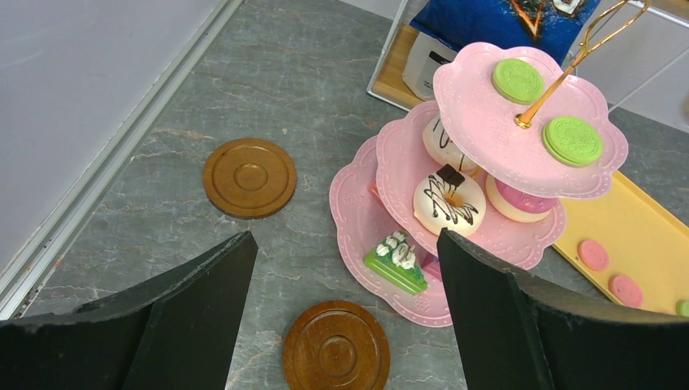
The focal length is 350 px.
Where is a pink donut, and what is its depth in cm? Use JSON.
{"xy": [525, 207], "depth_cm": 33.3}
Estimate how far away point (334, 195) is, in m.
0.426
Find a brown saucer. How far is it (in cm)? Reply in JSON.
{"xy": [335, 353], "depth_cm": 35.3}
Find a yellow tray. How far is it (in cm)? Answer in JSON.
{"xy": [623, 219], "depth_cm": 53.8}
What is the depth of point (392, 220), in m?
0.442
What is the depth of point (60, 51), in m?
0.348
